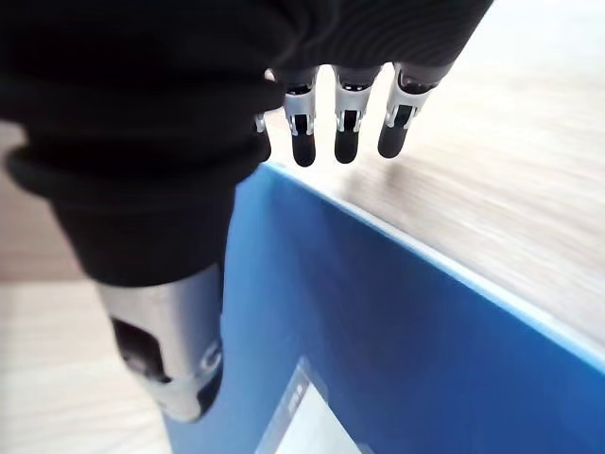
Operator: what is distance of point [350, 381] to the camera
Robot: Its depth is about 111 mm.
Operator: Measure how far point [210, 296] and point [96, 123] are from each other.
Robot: Straight line: 44 mm.
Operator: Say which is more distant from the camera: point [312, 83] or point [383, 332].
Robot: Point [312, 83].
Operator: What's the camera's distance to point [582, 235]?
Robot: Maybe 104 mm.
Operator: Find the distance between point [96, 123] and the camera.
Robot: Point [96, 123] sits about 46 mm away.
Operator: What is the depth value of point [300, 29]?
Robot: Depth: 55 mm.
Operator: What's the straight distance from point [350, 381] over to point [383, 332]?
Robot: 26 mm or so.
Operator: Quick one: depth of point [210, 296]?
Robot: Maybe 75 mm.
